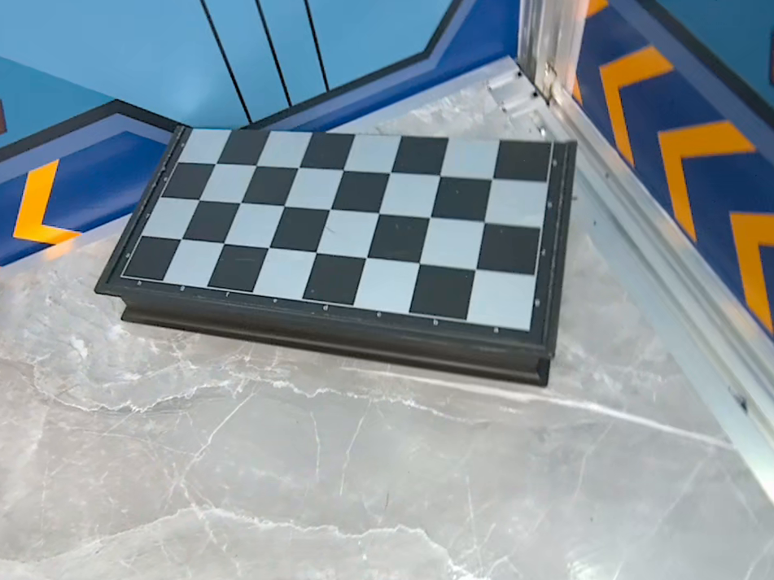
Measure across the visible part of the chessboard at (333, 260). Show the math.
Real span ≈ 15.8 cm
Opposite edges: (320, 349), (354, 134)
Span in pixels = √((354 − 320)² + (349 − 134)²) = 218 px
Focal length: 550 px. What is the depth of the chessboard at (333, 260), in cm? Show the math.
Depth = focal length × real span / span in pixels = 550 × 15.8 / 218 = 39.9 cm
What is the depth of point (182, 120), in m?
0.46
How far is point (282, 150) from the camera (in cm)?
42.4
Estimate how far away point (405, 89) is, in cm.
50.3
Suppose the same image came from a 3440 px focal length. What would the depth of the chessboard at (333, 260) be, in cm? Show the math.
Depth = focal length × real span / span in pixels = 3440 × 15.8 / 218 = 249.3 cm
